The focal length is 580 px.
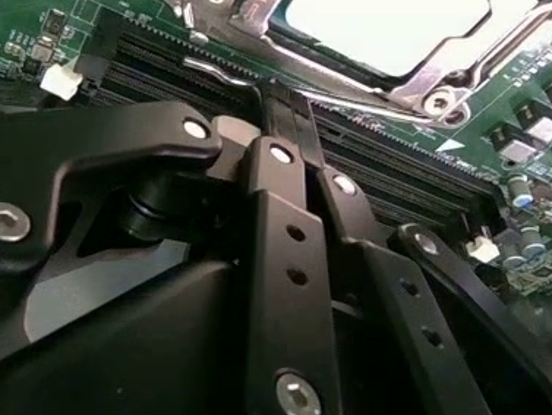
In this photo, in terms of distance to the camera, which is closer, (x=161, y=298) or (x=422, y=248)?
(x=161, y=298)

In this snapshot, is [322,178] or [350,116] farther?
[350,116]

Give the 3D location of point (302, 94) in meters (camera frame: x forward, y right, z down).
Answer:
(0.157, 0.007, -0.031)

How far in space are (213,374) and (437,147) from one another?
13.2cm

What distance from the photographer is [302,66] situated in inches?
5.95

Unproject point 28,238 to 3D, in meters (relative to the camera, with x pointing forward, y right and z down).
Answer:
(0.071, -0.031, 0.004)

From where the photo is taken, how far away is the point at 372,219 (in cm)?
12.4

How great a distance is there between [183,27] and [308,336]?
0.096 metres

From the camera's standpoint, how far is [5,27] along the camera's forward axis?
0.141 meters

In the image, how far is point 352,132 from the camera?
17.1 cm

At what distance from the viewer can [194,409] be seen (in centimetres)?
6.7

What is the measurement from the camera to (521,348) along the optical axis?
105mm

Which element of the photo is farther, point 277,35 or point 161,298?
point 277,35

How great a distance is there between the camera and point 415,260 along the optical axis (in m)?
0.118

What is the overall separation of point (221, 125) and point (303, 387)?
72mm

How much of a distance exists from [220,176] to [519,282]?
0.595 feet

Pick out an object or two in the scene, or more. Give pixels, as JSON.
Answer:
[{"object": "thin wire locking lever", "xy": [210, 68]}]

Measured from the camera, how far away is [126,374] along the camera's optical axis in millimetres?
67
